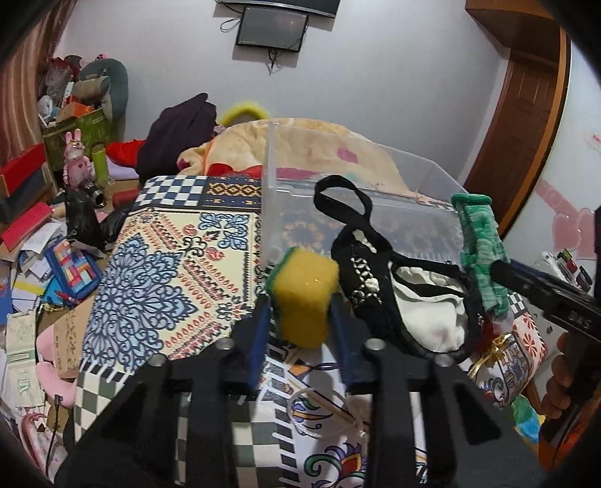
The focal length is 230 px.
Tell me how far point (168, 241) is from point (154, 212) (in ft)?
0.172

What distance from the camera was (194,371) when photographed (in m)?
0.063

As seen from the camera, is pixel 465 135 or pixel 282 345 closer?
pixel 282 345

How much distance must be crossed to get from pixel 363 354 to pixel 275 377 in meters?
0.077

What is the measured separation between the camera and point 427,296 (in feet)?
0.450

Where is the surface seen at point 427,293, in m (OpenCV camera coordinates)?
(0.086, 0.035, 0.138)

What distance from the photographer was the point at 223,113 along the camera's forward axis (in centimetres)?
130.2

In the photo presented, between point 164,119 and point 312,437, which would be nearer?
point 312,437

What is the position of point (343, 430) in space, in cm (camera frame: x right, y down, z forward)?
(2.6, 11.3, 10.3)

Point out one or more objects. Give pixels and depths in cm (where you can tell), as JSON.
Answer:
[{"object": "wooden door", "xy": [526, 124]}, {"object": "black-and-white cloth bag", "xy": [406, 293], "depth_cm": 14.4}]

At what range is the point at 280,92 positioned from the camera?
4.193 feet

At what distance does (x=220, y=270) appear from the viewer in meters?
0.177

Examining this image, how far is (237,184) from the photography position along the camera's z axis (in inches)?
10.86

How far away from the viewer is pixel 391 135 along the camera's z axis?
159.1 cm

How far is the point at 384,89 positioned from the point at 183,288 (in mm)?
1771

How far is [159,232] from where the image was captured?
0.630ft

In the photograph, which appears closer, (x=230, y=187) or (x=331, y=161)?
(x=230, y=187)

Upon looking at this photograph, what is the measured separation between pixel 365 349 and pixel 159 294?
14.9 cm
